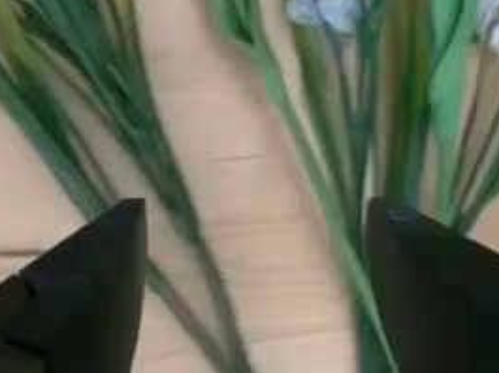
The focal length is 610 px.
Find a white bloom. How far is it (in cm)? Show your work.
Pixel: (336, 10)
Edges: (287, 10), (360, 10)
Apparent size = 360 − 287 = 73 px
True size ≈ 2.4 cm
Distance = focal length × true size / apparent size = 610 × 2.4 / 73 = 20.1 cm
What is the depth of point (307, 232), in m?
0.218
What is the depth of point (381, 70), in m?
0.213
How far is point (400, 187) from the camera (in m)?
0.219
